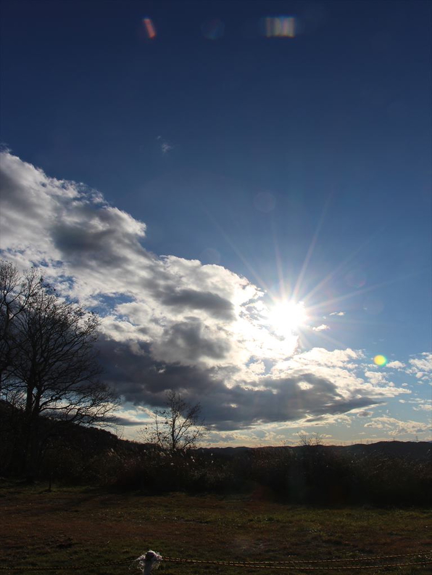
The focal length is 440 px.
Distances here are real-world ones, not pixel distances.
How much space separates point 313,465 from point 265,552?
11.3 m

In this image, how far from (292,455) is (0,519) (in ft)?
40.9

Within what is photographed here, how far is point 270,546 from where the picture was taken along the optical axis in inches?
352

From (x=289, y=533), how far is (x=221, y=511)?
14.7 ft

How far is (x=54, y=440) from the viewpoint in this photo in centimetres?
2619

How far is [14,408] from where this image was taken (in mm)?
25312

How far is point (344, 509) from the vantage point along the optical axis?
14.8 m

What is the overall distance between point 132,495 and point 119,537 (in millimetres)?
9647

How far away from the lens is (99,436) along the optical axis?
31672mm

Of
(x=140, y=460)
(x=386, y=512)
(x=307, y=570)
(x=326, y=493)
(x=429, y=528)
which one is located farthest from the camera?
(x=140, y=460)

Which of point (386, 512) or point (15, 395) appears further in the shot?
point (15, 395)

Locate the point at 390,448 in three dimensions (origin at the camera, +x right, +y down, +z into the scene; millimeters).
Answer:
(8134, 7544, 20531)

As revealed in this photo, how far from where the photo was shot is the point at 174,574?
6648 mm

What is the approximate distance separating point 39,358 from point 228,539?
1917 centimetres

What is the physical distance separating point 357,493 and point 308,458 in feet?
8.81

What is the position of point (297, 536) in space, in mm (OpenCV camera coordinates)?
(1844, 5666, 10000)

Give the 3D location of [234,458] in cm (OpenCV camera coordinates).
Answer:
(92, 864, 2217)

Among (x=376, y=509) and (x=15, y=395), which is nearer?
(x=376, y=509)

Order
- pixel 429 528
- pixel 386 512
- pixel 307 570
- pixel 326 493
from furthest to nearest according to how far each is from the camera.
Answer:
pixel 326 493 > pixel 386 512 > pixel 429 528 > pixel 307 570

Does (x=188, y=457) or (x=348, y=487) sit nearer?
(x=348, y=487)

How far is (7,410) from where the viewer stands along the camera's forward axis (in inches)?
993

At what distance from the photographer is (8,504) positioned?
49.6 ft

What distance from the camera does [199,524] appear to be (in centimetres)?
1157
